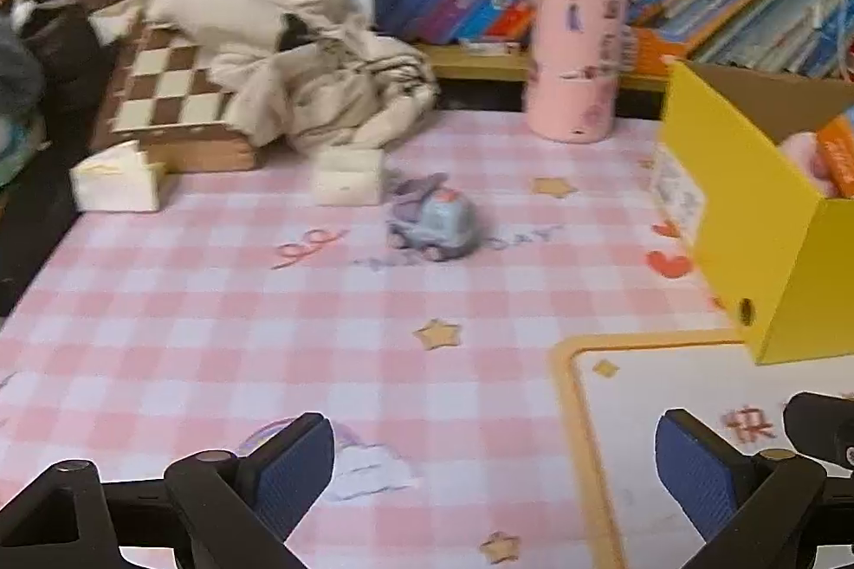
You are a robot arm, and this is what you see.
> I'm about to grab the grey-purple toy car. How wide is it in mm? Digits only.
63
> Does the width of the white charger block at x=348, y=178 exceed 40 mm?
yes
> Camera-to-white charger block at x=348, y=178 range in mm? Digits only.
476
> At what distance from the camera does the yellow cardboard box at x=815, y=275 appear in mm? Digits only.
335
